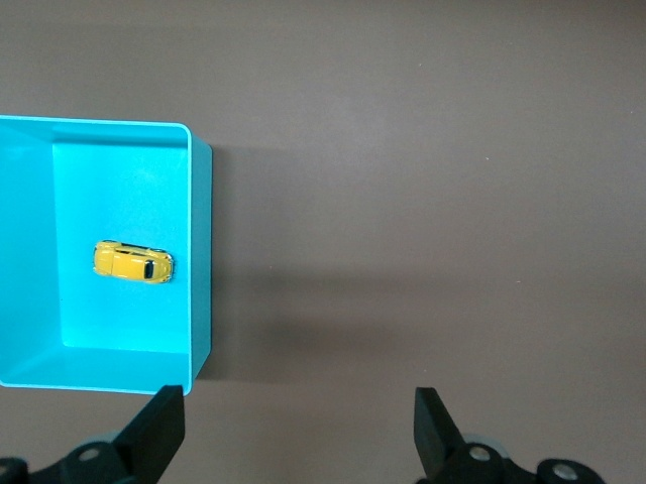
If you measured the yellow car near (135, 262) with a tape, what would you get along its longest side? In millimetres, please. 101 mm
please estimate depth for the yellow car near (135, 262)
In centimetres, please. 51.3 cm
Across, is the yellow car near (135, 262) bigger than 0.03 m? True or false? true
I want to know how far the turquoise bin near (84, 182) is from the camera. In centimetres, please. 53.4 cm
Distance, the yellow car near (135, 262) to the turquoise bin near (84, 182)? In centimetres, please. 13.9 cm
